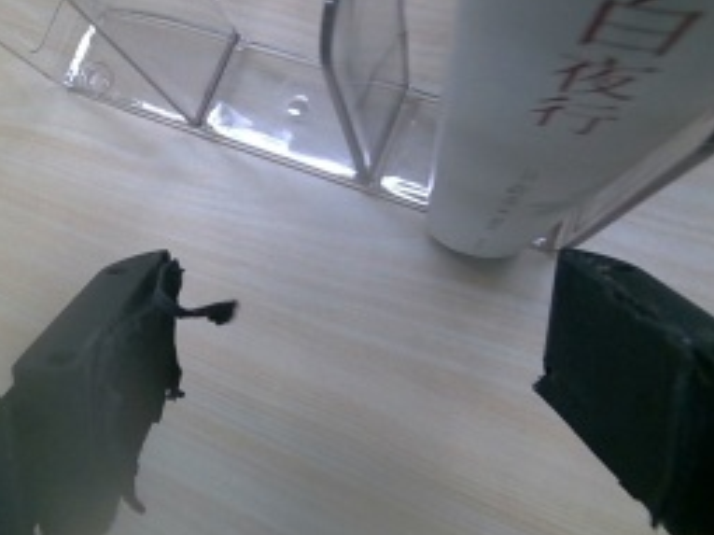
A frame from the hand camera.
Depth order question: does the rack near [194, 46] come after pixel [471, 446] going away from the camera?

yes

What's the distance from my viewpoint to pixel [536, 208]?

15.1cm

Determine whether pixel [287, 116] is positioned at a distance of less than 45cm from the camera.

yes

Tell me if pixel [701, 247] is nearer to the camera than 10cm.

no

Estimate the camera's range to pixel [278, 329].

25.0cm

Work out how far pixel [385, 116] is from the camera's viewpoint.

24.4cm

